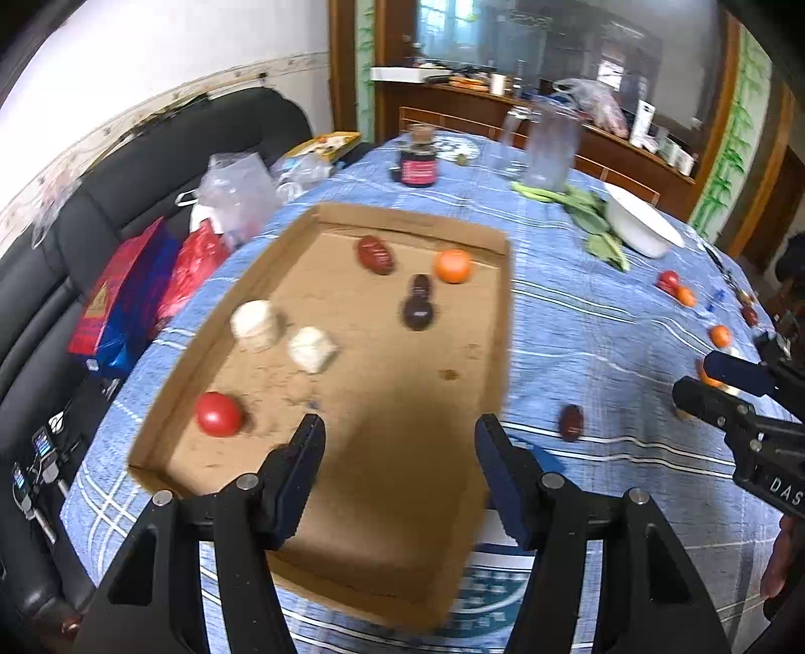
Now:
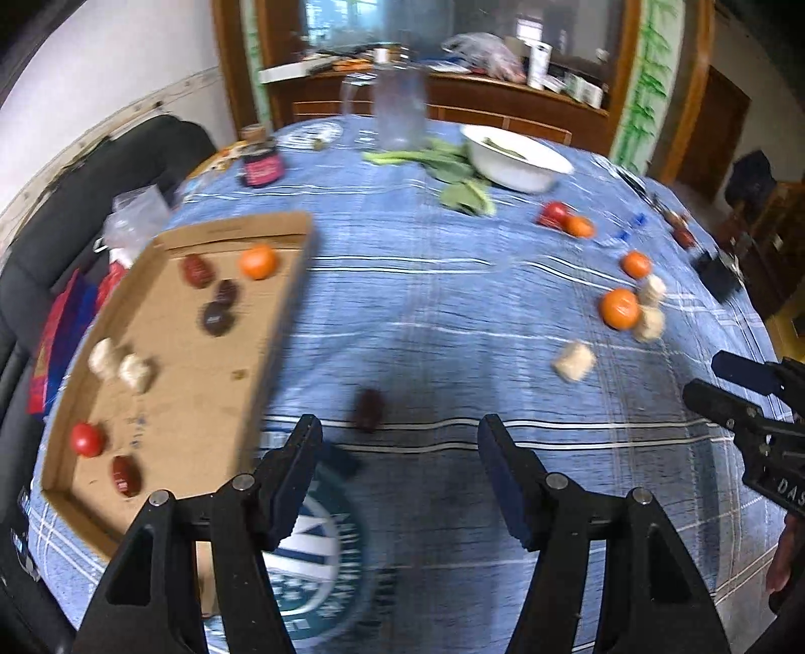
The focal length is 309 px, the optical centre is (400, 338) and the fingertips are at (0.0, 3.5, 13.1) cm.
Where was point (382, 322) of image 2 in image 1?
[575, 351]
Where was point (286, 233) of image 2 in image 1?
[478, 246]
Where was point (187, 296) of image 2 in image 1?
[363, 279]
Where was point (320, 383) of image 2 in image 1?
[533, 394]
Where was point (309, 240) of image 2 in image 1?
[506, 260]
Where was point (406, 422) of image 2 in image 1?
[593, 436]
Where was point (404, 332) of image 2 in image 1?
[593, 363]
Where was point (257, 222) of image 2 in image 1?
[448, 225]
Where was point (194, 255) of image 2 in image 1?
[374, 239]
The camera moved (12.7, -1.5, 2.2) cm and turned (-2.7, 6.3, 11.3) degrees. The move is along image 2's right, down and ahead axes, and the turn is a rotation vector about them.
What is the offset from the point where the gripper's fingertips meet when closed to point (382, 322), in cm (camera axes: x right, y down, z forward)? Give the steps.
In image 1: (575, 351)
Lens distortion: too large to triangulate
Depth by eye ≈ 21.1 cm
Right of the camera = (x − centre x) × depth / focal length = (382 − 400) × 21.1 / 309 = -1.2 cm
Down from the camera = (y − centre y) × depth / focal length = (322 − 338) × 21.1 / 309 = -1.1 cm
Offset = (right, down, depth) − fingertips = (-1.2, -1.1, 21.1) − (0.0, 3.5, 13.1) = (-1.2, -4.6, 8.0) cm
Between the fingers? no
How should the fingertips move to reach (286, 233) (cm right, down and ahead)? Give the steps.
In image 1: (478, 246)
Lens distortion: too large to triangulate
Depth by eye ≈ 25.6 cm
Right of the camera ≈ -10.4 cm
Down from the camera ≈ -9.5 cm
Offset = (right, down, depth) − fingertips = (-10.4, -9.5, 25.6) − (0.0, 3.5, 13.1) = (-10.4, -13.0, 12.5) cm
Between the fingers? no
